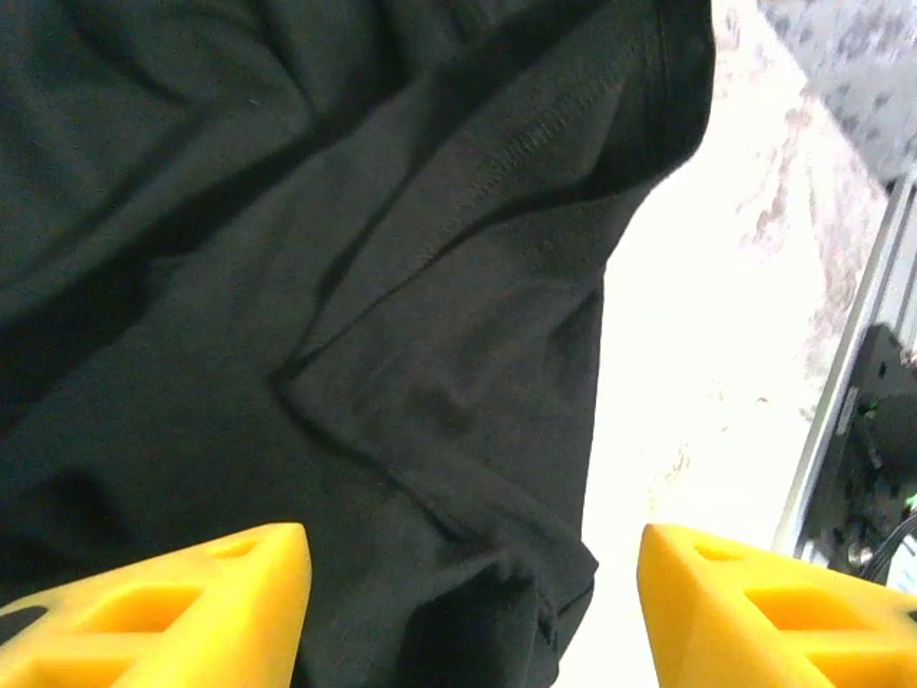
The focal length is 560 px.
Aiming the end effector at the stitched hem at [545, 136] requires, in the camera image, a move up.
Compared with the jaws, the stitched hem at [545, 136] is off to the right.
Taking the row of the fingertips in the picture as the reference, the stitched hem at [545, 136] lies above it.
